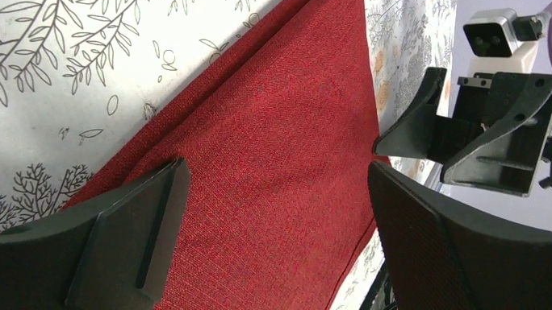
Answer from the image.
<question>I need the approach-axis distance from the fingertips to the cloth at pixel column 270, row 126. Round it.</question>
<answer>4 centimetres.</answer>
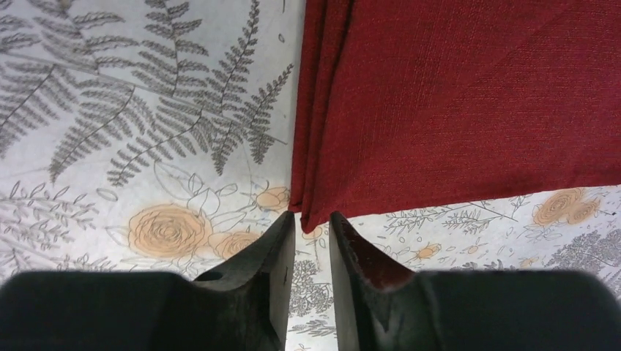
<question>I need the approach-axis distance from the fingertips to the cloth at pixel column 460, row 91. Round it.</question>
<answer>5 centimetres.</answer>
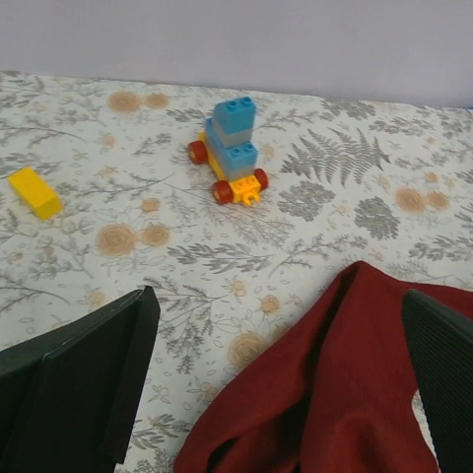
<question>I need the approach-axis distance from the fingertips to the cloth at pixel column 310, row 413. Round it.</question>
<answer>3 centimetres.</answer>
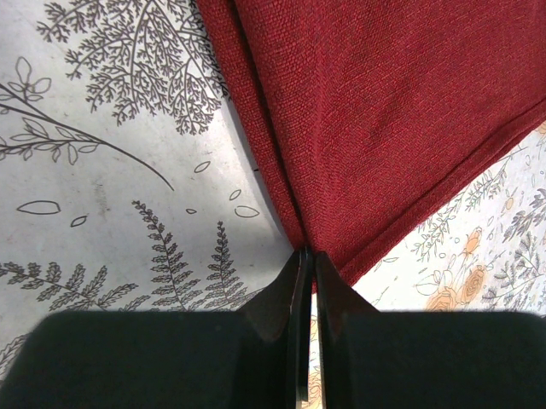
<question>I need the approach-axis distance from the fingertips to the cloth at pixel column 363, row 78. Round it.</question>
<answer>5 centimetres.</answer>
